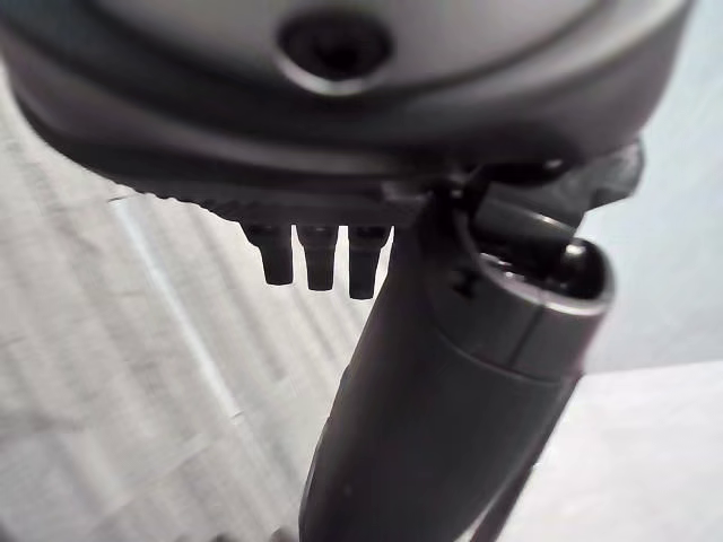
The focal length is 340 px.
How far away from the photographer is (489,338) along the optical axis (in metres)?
0.086

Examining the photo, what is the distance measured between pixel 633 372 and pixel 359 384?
4.297 feet

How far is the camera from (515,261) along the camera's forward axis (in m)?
0.083

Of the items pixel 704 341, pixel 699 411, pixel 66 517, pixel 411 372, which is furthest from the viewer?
pixel 704 341

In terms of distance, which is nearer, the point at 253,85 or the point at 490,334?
the point at 253,85

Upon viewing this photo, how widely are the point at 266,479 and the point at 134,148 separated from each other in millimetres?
726

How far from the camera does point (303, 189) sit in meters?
0.067

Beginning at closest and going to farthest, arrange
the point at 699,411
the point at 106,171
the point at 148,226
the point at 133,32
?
the point at 133,32
the point at 106,171
the point at 148,226
the point at 699,411

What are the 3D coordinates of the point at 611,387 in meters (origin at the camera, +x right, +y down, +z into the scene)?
(0.775, 0.323, 1.063)

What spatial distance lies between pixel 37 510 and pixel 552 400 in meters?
0.698

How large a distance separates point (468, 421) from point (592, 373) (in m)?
1.362

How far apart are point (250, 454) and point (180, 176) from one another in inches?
27.46

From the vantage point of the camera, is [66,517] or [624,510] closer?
[66,517]

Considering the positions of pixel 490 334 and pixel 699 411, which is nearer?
pixel 490 334

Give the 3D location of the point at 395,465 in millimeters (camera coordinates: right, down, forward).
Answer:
(11, 60, 113)

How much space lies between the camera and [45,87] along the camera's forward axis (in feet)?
0.173

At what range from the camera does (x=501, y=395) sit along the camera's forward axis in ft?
0.302

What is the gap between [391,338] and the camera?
104 mm

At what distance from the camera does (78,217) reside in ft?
1.933

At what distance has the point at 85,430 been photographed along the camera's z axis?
524 millimetres

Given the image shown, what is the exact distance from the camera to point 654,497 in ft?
2.278

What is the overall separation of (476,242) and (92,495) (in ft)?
2.266

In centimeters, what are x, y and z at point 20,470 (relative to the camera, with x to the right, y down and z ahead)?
(-48.3, 26.3, 47.2)
